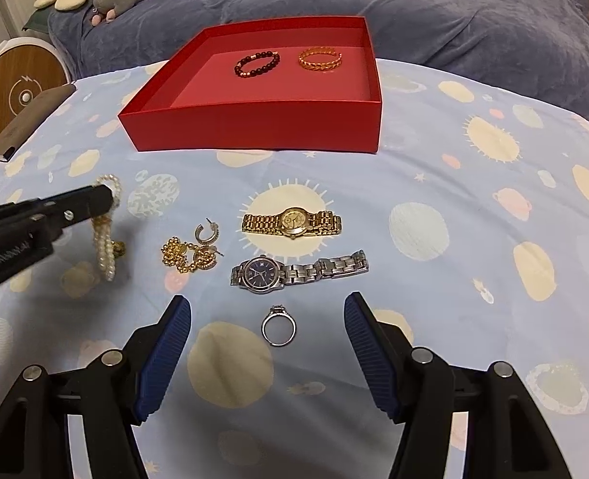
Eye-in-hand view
The surface at (x=215, y=318) lies at a distance from the surface at (x=492, y=257) of about 192 mm.
The surface at (x=435, y=209) and the surface at (x=249, y=214) sit about 138 mm from each other.
The camera's distance to the surface at (x=335, y=269) comes out to 182 mm.
The distance from the surface at (x=335, y=269) to the surface at (x=488, y=198) is 145 mm.
The range from the camera to the surface at (x=249, y=214) is 212 mm.
Depth-wise, of the surface at (x=215, y=318) and the surface at (x=435, y=209), the nearer is the surface at (x=215, y=318).
The z-distance from the camera to the surface at (x=206, y=424) is 137 mm.
